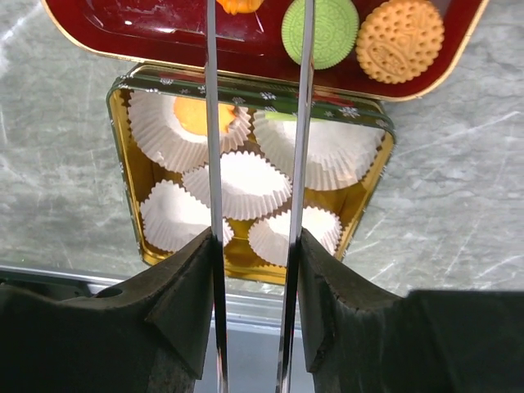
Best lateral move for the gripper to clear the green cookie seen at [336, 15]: left.
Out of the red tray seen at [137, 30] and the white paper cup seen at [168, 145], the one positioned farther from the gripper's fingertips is the red tray.
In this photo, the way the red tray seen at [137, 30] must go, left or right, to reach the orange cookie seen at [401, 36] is right.
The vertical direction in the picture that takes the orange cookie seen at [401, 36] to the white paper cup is down.
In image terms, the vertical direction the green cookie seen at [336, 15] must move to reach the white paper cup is down.
